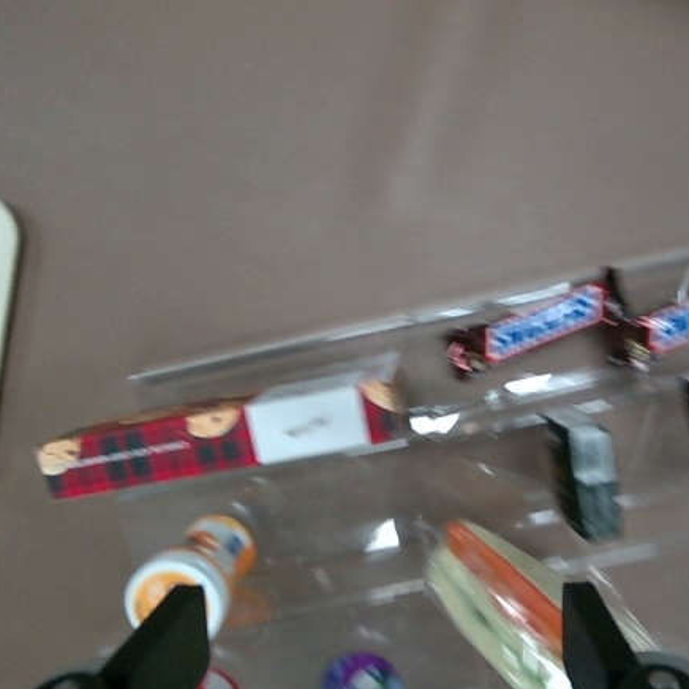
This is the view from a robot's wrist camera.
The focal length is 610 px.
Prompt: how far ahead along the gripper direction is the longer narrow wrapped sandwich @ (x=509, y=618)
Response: Around 15.5 centimetres to go.

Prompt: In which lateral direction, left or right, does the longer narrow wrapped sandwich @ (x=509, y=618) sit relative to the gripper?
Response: For the longer narrow wrapped sandwich @ (x=509, y=618), it's right.

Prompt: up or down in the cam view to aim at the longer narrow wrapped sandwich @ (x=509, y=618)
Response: Move down in the image.

